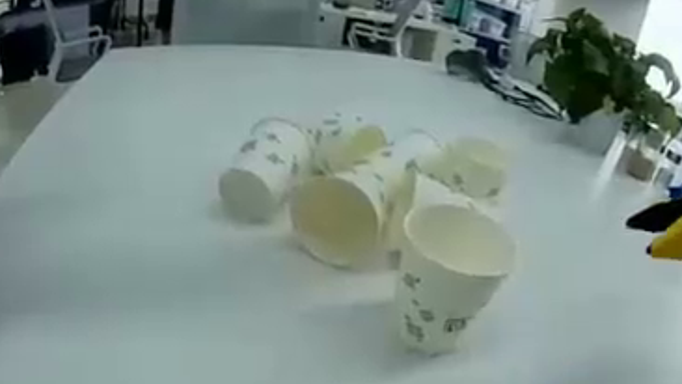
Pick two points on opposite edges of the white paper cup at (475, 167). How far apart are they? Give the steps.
True size ≈ 6.2 cm
Edge pixels: (445, 152), (505, 182)
Size in pixels = √((505 - 445)² + (182 - 152)²) = 67 px
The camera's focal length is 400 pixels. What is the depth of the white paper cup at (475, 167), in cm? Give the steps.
Distance = focal length · true size / size in pixels = 400 · 6.2 / 67 = 37.0 cm
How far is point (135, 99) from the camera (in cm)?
55.1
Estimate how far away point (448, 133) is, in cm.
63.7
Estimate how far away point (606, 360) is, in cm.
27.3
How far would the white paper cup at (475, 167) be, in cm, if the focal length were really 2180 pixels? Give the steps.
Distance = focal length · true size / size in pixels = 2180 · 6.2 / 67 = 201.7 cm
